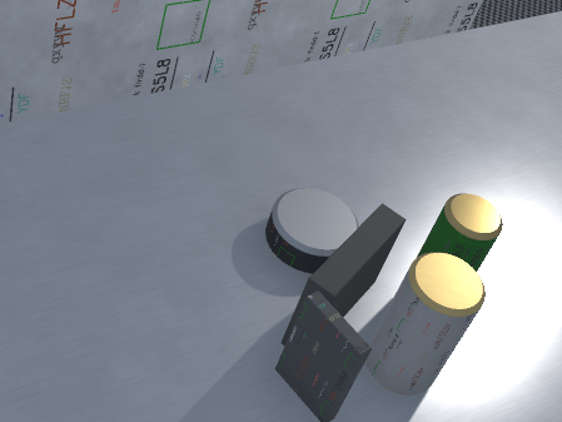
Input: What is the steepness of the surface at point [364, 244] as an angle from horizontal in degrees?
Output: 0°
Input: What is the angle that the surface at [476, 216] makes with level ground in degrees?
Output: 0°
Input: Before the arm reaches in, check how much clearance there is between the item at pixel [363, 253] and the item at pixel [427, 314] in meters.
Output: 0.034 m
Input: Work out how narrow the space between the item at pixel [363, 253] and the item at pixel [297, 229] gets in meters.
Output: 0.006 m
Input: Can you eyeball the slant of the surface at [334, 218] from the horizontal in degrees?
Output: 0°
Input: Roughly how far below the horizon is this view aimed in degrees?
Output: 44°
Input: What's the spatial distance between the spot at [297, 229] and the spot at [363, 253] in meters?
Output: 0.098 m
